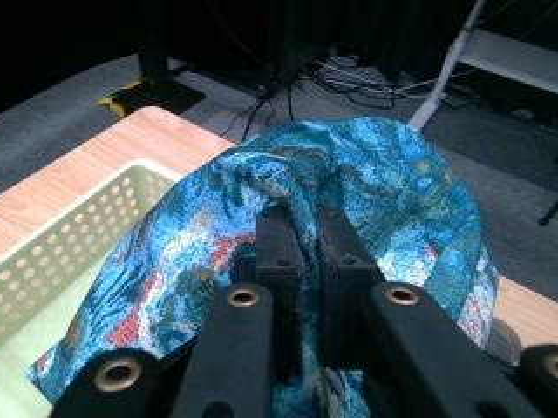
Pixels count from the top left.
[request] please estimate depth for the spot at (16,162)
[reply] 130.8 cm.
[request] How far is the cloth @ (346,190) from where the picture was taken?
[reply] 13.9 cm.
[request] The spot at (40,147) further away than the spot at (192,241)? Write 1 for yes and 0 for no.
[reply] 1
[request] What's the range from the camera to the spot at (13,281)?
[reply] 30.4 cm.
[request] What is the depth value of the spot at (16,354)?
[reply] 31.8 cm.
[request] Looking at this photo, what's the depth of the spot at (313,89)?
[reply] 190.5 cm.
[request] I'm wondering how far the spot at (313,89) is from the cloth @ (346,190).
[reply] 186.8 cm.
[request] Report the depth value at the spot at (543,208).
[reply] 151.6 cm.
